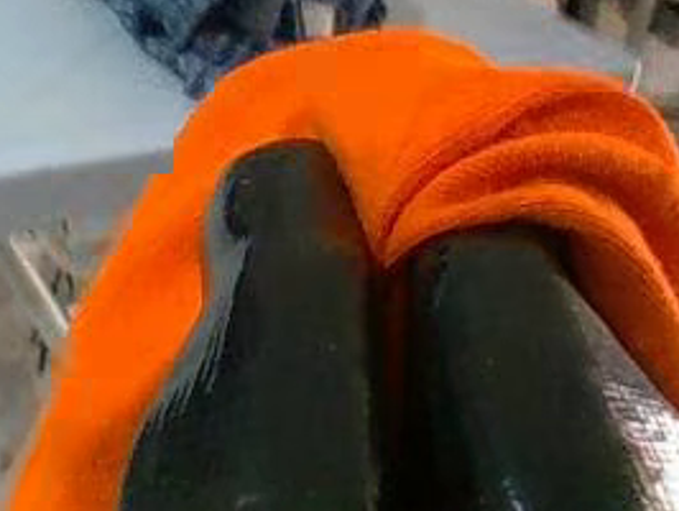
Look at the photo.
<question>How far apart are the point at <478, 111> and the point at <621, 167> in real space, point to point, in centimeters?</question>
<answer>Close to 1 cm.</answer>
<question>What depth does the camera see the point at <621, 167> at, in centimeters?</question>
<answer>8 cm.</answer>
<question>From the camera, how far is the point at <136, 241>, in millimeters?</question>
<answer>Depth: 121 mm.</answer>
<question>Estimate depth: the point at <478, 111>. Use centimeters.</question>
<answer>The camera is 8 cm from the point at <478, 111>.</answer>
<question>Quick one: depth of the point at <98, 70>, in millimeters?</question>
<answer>Depth: 676 mm.</answer>
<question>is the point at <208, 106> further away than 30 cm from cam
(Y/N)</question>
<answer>N</answer>
